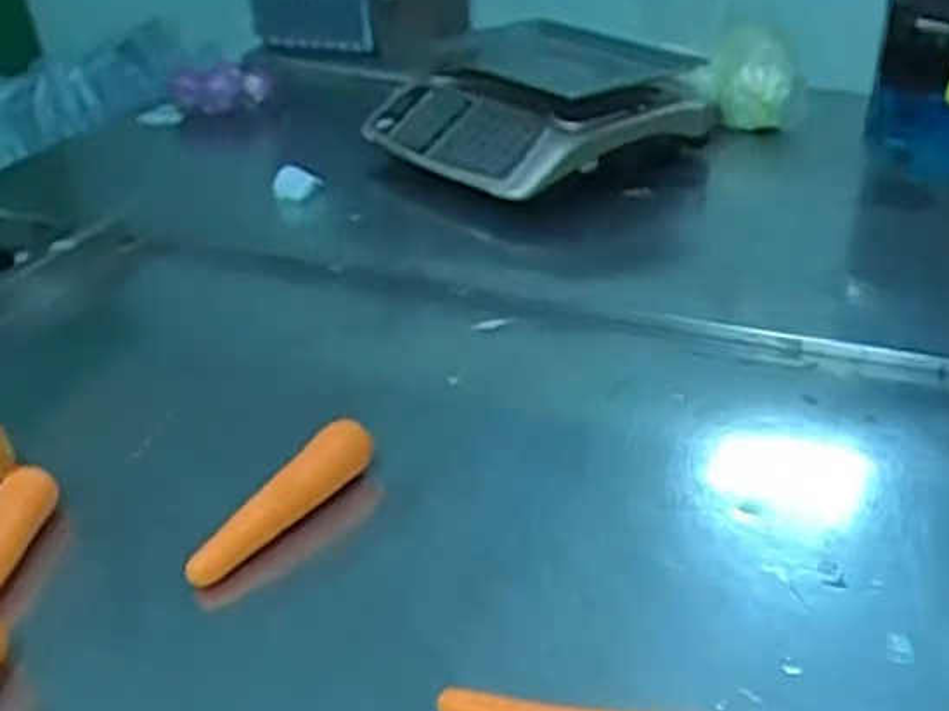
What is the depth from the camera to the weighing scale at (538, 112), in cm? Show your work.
Opposite edges: (392, 157), (684, 51)
True size across the line of sight ~ 41.9 cm
Apparent size = sqrt((684 - 392)**2 + (157 - 51)**2) = 311 px
Focal length ~ 1050 px
Distance from the camera = focal length * true size / apparent size = 1050 * 41.9 / 311 = 141.5 cm
